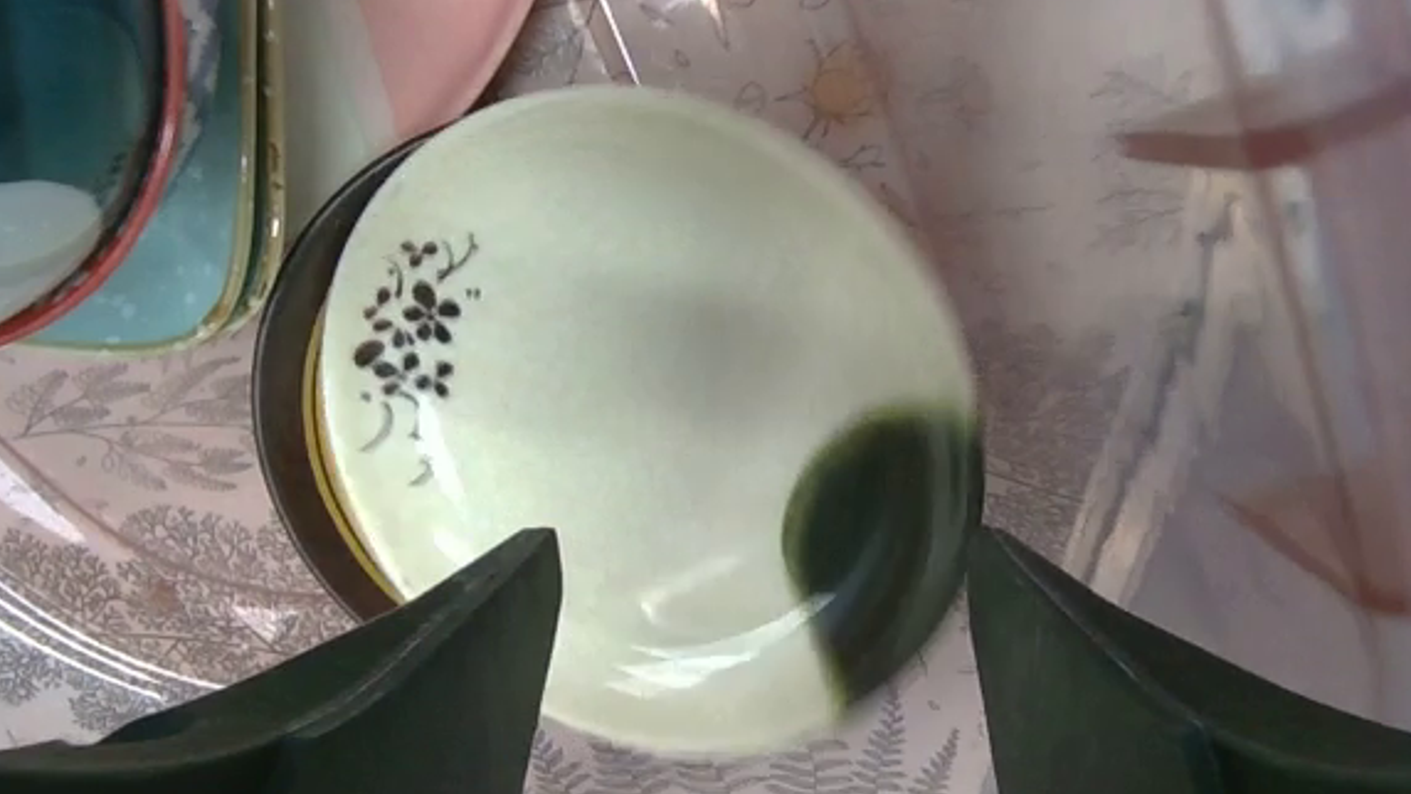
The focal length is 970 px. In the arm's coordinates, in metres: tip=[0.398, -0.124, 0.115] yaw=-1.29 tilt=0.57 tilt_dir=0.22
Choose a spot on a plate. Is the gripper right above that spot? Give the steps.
Plate: at (173, 289)
Going straight down, the gripper lands at: (752, 383)
Gap right in the image ≈ -0.114 m
Gap up in the image ≈ 0.032 m
Image right, in the arm's axes = (cos(yaw), sin(yaw)) = (cos(-1.29), sin(-1.29)) = (0.277, -0.961)
Image up, in the arm's axes = (-sin(yaw), cos(yaw)) = (0.961, 0.277)
Move = gap right × image right + gap up × image up = -0.114 × (0.277, -0.961) + 0.032 × (0.961, 0.277) = (-0.001, 0.118) m
New position = tip + move = (0.398, -0.124) + (-0.001, 0.118) = (0.397, -0.006) m
Length of the move = √((-0.001)² + 0.118²) = 0.118 m
Lined up (within 0.02 m)? 0.118 ≥ 0.02, so no
